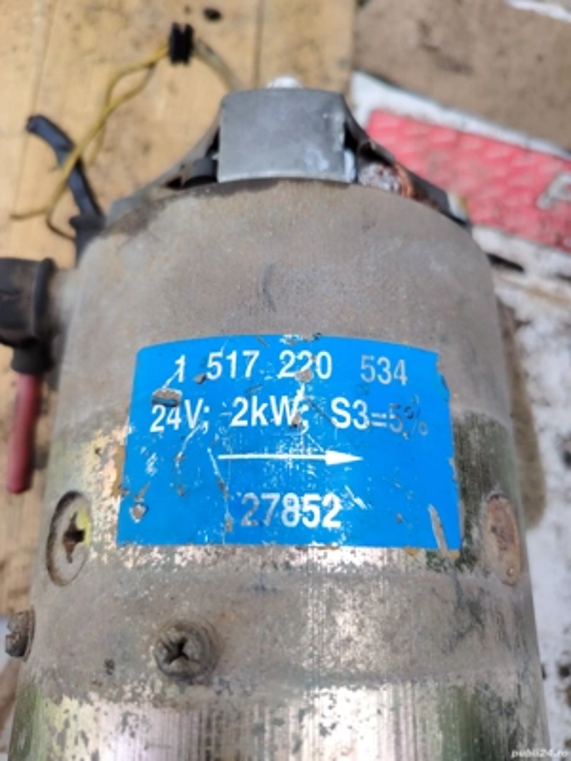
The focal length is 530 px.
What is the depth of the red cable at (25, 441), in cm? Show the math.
Opposite edges: (29, 374), (15, 493)
True span ~ 3.2 cm
Span in the image = sqrt((29 - 15)**2 + (493 - 374)**2) = 120 px
Depth = focal length * true span / span in the image = 530 * 3.2 / 120 = 14.1 cm
